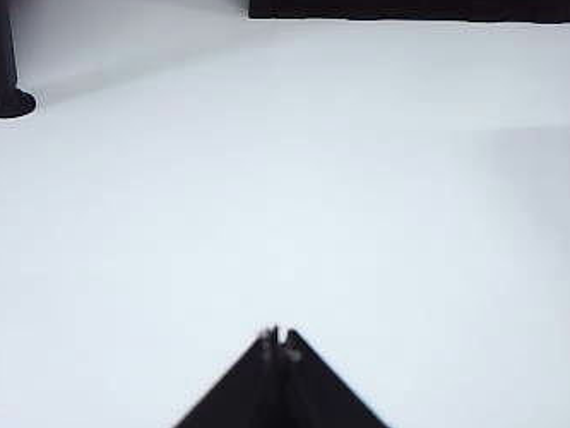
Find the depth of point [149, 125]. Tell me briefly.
40.0 centimetres, roughly.

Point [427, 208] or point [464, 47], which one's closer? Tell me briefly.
Point [427, 208] is nearer the lens.

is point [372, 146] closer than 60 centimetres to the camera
yep

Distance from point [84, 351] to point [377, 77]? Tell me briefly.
The distance is about 27.3 centimetres.

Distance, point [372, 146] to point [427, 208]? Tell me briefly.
About 5.8 centimetres, straight-line.

